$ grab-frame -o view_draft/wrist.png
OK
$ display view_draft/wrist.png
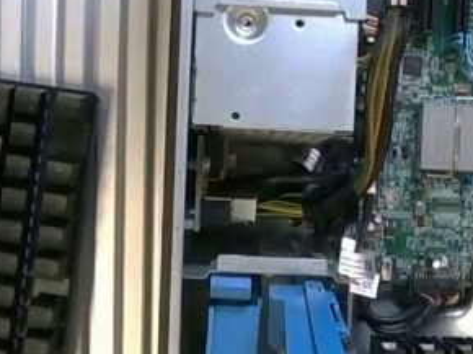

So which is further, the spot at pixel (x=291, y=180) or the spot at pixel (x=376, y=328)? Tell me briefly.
The spot at pixel (x=376, y=328) is farther.

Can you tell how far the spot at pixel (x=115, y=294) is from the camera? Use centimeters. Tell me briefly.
It's about 41.7 cm away.

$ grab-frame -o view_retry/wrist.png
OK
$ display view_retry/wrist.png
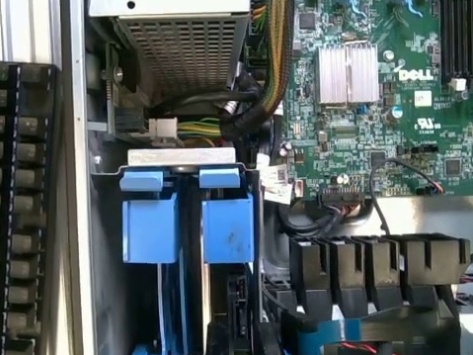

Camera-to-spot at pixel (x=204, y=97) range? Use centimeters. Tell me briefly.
Roughly 21.4 cm.

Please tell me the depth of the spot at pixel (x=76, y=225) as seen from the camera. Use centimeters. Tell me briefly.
About 14.4 cm from the camera.

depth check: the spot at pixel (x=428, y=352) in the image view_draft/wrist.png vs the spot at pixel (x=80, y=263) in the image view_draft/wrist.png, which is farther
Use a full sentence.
I think the spot at pixel (x=80, y=263) in the image view_draft/wrist.png.

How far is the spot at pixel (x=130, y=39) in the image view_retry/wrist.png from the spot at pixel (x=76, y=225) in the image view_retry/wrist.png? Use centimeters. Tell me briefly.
approx 8.7 cm

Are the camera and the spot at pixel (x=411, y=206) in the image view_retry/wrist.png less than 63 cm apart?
yes

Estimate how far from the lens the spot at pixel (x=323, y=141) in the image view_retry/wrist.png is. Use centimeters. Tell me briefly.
Maybe 30.3 cm.

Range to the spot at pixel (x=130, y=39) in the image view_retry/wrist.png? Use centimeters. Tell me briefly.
17.4 cm from the camera.

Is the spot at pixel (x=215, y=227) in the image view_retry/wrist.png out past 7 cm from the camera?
yes

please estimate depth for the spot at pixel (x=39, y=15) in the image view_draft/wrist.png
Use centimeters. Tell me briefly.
Looks like 42.2 cm.

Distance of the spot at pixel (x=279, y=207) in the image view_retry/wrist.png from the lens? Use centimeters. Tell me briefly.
That's 30.1 cm.

